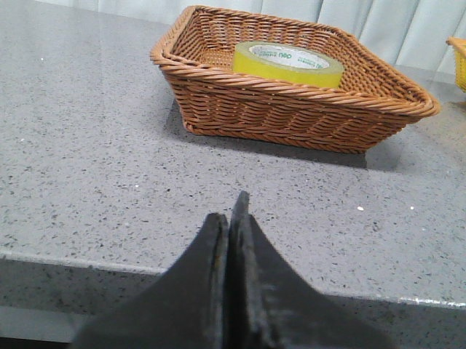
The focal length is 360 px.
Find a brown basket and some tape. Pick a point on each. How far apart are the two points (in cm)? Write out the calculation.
Brown basket: pixel (346, 119), depth ≈ 28.7 cm
Tape: pixel (259, 58), depth ≈ 32.9 cm
Gap across the image ≈ 9.0 cm
Depth gap = 32.9 − 28.7 = 4.2 cm
Straight-line distance = √(gap across the image² + depth gap²) = √(9.0² + 4.2²) = 9.9 cm
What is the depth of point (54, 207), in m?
0.21
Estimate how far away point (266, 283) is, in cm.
7.4
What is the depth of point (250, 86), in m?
0.26
